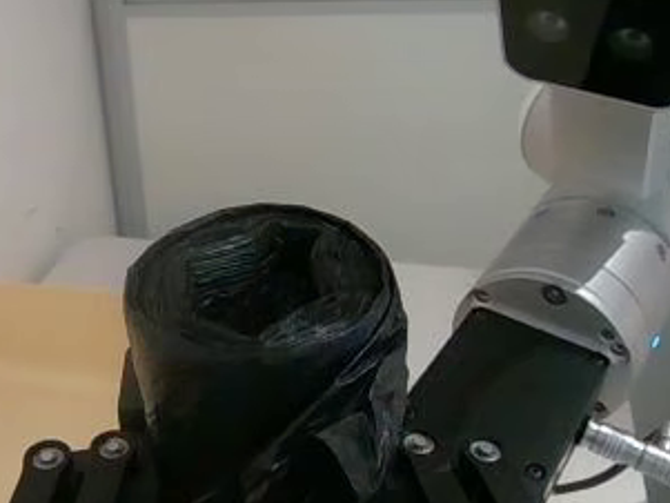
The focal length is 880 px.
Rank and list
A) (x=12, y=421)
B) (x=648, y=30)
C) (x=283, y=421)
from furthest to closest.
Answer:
(x=12, y=421) → (x=648, y=30) → (x=283, y=421)

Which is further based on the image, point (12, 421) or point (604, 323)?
point (12, 421)

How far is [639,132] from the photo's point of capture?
0.772 ft

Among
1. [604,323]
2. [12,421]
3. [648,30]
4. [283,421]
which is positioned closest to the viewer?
[283,421]

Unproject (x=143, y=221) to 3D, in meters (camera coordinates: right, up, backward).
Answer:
(-0.229, 0.036, -1.034)

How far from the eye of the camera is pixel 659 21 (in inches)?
7.26

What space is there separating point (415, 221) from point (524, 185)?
120 millimetres

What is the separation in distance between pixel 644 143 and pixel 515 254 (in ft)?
0.187

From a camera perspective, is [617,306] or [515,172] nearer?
[617,306]

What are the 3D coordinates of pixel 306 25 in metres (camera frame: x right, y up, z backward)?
(-0.031, 0.230, -0.911)

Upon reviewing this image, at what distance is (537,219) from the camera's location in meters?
0.296

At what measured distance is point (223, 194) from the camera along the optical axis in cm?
100.5

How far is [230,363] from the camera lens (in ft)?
0.431

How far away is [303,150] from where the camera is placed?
97.0cm

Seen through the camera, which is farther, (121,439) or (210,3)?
(210,3)

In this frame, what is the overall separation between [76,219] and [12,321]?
28.2 cm

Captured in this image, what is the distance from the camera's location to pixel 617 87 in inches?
8.23

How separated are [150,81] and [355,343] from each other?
0.869m

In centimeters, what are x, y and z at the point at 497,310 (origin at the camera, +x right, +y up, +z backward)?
(4.8, -1.8, -27.0)

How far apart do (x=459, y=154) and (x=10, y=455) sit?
558 millimetres

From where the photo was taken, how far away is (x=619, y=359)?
25.8 centimetres

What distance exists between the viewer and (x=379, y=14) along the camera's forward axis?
89.8 cm

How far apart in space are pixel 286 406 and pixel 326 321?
0.015 metres
